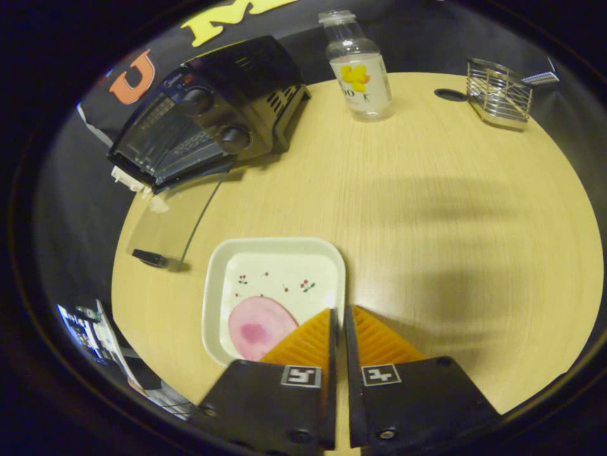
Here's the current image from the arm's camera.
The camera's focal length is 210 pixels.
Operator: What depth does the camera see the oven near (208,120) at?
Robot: 16.8 cm
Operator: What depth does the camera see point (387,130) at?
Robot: 20.1 cm
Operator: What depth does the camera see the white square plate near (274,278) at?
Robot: 16.9 cm
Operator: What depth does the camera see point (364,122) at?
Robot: 22.0 cm
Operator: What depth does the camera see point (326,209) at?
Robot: 18.8 cm
